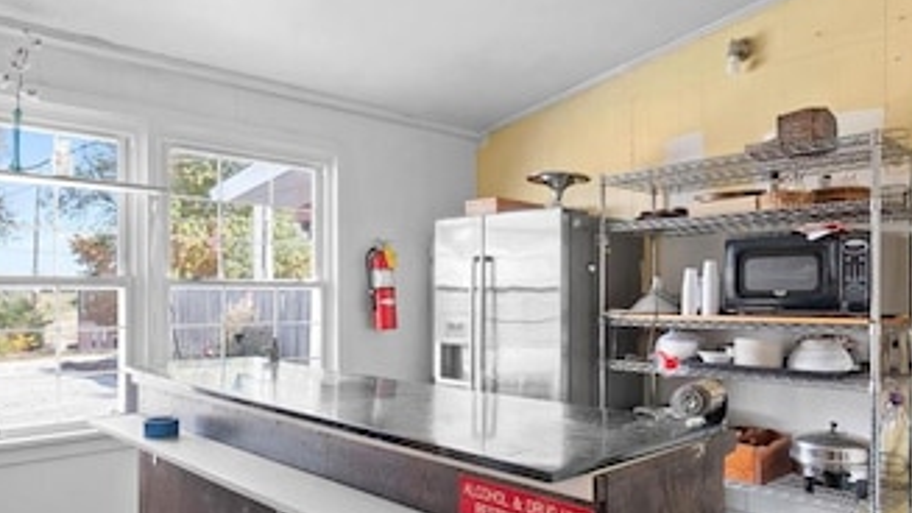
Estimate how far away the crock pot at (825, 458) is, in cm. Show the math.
Opposite edges: (791, 458), (870, 458)
Physical size ≈ 30.8 cm
Apparent size = 870 − 791 = 79 px
Focal length ≈ 720 px
Depth = focal length × physical size / apparent size = 720 × 30.8 / 79 = 280.7 cm
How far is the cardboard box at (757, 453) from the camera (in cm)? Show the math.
Opposite edges: (724, 462), (792, 463)
Physical size ≈ 28.9 cm
Apparent size = √((792 − 724)² + (463 − 462)²) = 68 px
Depth = focal length × physical size / apparent size = 720 × 28.9 / 68 = 306.0 cm
